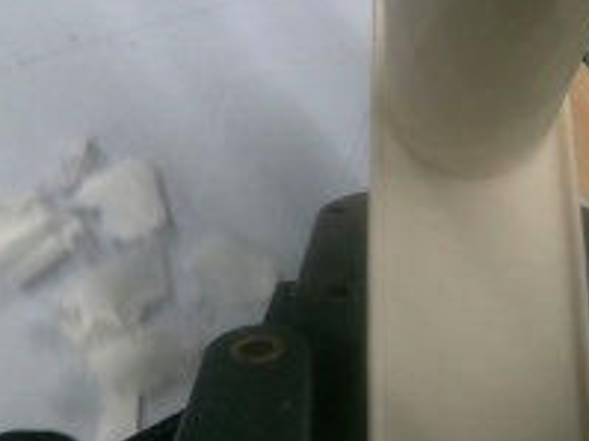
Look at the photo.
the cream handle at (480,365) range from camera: 7 cm
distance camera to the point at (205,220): 19 cm
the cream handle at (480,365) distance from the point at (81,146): 14 cm
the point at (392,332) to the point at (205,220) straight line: 12 cm
